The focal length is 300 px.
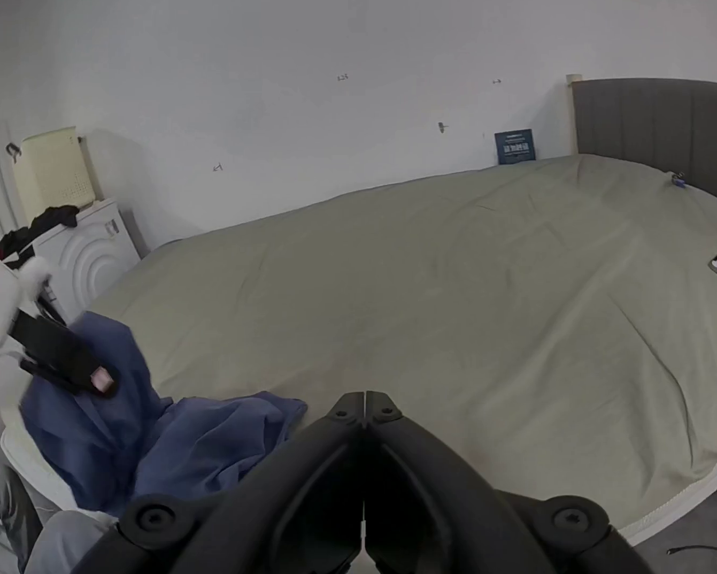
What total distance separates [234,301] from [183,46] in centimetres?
124.3

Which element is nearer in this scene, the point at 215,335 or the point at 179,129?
the point at 215,335

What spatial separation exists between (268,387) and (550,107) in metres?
1.408

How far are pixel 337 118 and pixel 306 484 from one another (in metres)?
1.240

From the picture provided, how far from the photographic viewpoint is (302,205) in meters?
1.273

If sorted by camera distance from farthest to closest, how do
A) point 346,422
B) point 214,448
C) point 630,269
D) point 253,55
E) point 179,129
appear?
point 179,129 → point 253,55 → point 630,269 → point 214,448 → point 346,422

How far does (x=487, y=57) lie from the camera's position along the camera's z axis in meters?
0.895

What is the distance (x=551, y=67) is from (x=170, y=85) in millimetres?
1676

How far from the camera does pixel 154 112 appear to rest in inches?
41.82

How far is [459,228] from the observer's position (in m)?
0.605

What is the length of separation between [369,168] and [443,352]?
39.54 inches

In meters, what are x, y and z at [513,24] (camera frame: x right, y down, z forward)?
(0.619, -1.043, 0.799)

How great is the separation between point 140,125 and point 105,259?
66.4 centimetres

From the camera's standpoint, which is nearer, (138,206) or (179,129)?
(179,129)

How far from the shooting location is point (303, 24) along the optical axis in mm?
879

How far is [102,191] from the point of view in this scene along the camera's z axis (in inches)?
50.04

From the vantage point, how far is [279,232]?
916mm

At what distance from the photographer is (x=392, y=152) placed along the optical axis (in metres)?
1.135

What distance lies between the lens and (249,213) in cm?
130.5

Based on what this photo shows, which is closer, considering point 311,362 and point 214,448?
point 214,448

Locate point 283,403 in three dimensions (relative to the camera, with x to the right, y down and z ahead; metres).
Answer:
(-0.082, 0.127, 0.312)

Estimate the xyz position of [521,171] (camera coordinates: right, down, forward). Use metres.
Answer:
(0.535, -0.374, 0.858)

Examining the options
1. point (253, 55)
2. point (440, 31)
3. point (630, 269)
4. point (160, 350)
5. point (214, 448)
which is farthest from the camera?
point (253, 55)
